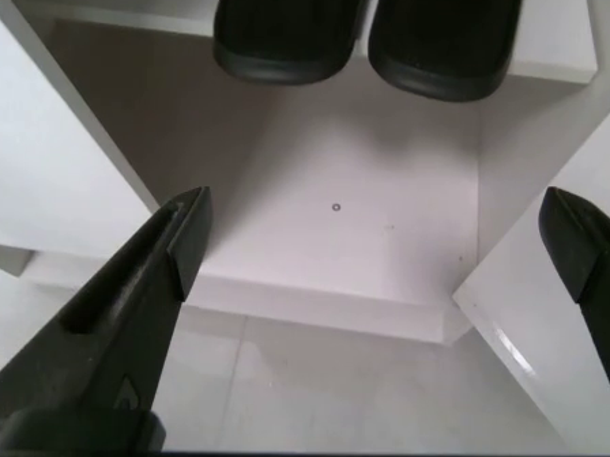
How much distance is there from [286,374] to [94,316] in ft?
1.34

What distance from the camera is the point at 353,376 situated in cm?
46.2

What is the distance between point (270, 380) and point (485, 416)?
222 millimetres

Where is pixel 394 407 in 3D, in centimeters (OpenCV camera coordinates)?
(9.1, 18.3, 44.8)

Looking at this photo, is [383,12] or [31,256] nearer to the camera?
[383,12]

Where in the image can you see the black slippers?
[428, 29]

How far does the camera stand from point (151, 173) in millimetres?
475

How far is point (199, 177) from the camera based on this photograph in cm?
45.8

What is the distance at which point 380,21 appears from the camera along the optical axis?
20.8cm

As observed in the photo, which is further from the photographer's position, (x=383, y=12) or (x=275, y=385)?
(x=275, y=385)

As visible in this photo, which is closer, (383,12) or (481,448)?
(383,12)

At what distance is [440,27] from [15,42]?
17.5 cm

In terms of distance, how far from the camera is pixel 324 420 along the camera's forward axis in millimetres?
450

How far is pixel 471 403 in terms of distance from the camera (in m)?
0.44

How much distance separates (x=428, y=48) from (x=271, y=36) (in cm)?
7.4

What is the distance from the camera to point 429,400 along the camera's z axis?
0.45 meters

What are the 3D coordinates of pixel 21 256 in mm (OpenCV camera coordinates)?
(-327, 32, 549)

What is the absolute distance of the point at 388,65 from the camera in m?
0.20
